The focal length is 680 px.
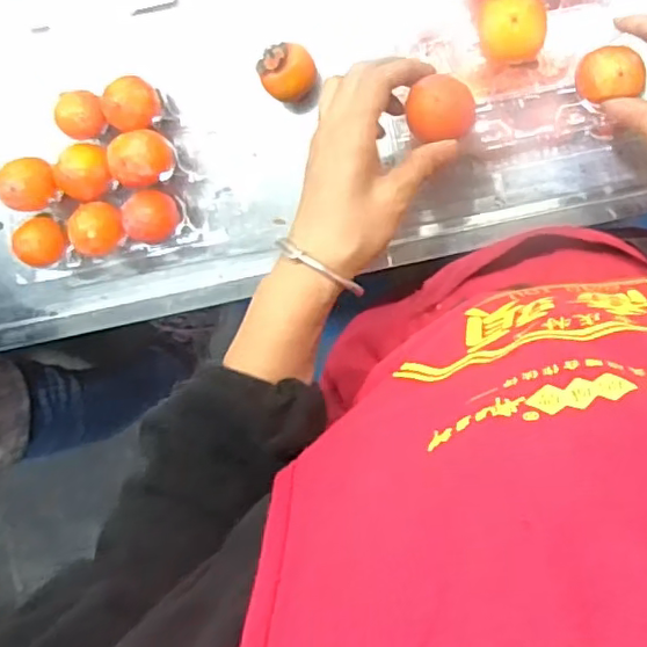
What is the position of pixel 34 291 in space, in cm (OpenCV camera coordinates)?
(-24.8, -3.4, 63.7)

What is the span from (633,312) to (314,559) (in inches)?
6.61

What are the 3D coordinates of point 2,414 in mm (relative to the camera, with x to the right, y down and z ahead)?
(-377, 98, 908)

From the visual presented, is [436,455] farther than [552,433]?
Yes

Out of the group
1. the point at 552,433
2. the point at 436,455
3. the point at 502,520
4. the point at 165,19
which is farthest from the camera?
the point at 165,19

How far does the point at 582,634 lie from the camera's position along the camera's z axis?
0.496ft

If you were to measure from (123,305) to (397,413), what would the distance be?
0.36 metres

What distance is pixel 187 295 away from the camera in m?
0.57

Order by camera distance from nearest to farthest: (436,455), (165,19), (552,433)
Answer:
(552,433)
(436,455)
(165,19)

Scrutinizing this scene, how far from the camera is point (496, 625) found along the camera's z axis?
160 mm

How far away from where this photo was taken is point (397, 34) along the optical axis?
566 millimetres

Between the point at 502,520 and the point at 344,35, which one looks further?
the point at 344,35

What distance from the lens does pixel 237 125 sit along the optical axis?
578 mm

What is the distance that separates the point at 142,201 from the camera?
54.1 centimetres

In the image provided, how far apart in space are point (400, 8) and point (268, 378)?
358mm

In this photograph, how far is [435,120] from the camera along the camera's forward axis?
0.41 metres

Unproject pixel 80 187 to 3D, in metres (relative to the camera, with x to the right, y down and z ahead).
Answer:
(-0.187, -0.111, 0.553)

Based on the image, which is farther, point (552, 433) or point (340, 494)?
point (340, 494)

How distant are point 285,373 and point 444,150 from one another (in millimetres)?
169

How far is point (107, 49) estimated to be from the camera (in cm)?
57.7

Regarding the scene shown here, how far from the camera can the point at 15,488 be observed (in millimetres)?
1633

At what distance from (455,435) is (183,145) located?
0.43 meters

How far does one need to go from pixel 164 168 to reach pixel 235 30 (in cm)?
14.0
